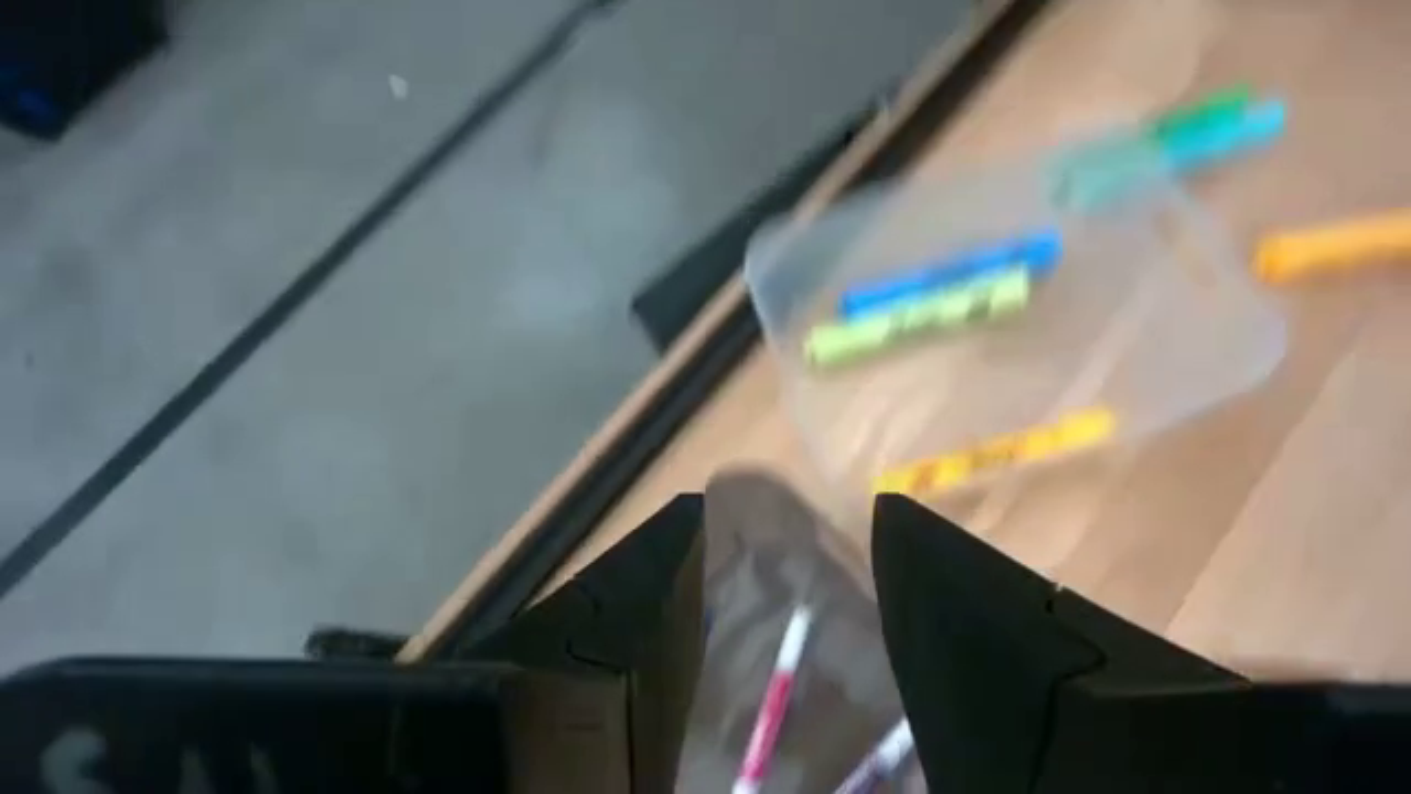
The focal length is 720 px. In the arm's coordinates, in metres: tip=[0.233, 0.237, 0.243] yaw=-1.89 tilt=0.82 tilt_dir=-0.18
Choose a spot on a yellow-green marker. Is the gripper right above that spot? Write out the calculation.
Yellow-green marker: pixel (986, 298)
Going straight down, the gripper lands at: (812, 683)
Gap right in the image ≈ 0.103 m
Gap up in the image ≈ 0.186 m
Image right, in the arm's axes = (cos(yaw), sin(yaw)) = (cos(-1.89), sin(-1.89)) = (-0.314, -0.949)
Image up, in the arm's axes = (-sin(yaw), cos(yaw)) = (0.949, -0.314)
Move = gap right × image right + gap up × image up = 0.103 × (-0.314, -0.949) + 0.186 × (0.949, -0.314) = (0.144, -0.156) m
New position = tip + move = (0.233, 0.237) + (0.144, -0.156) = (0.377, 0.081) m
Length of the move = √(0.144² + (-0.156)²) = 0.212 m
Lined up (within 0.02 m)? 0.212 ≥ 0.02, so no
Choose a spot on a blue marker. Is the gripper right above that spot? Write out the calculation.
Blue marker: pixel (1037, 250)
Going straight down, the gripper lands at: (812, 683)
Gap right in the image ≈ 0.134 m
Gap up in the image ≈ 0.214 m
Image right, in the arm's axes = (cos(yaw), sin(yaw)) = (cos(-1.89), sin(-1.89)) = (-0.314, -0.949)
Image up, in the arm's axes = (-sin(yaw), cos(yaw)) = (0.949, -0.314)
Move = gap right × image right + gap up × image up = 0.134 × (-0.314, -0.949) + 0.214 × (0.949, -0.314) = (0.161, -0.194) m
New position = tip + move = (0.233, 0.237) + (0.161, -0.194) = (0.394, 0.043) m
Length of the move = √(0.161² + (-0.194)²) = 0.252 m
Lined up (within 0.02 m)? 0.252 ≥ 0.02, so no
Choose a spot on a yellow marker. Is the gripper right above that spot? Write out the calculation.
Yellow marker: pixel (933, 475)
Going straight down, the gripper lands at: (812, 683)
Gap right in the image ≈ 0.064 m
Gap up in the image ≈ 0.091 m
Image right, in the arm's axes = (cos(yaw), sin(yaw)) = (cos(-1.89), sin(-1.89)) = (-0.314, -0.949)
Image up, in the arm's axes = (-sin(yaw), cos(yaw)) = (0.949, -0.314)
Move = gap right × image right + gap up × image up = 0.064 × (-0.314, -0.949) + 0.091 × (0.949, -0.314) = (0.066, -0.089) m
New position = tip + move = (0.233, 0.237) + (0.066, -0.089) = (0.299, 0.148) m
Length of the move = √(0.066² + (-0.089)²) = 0.111 m
Lined up (within 0.02 m)? 0.111 ≥ 0.02, so no
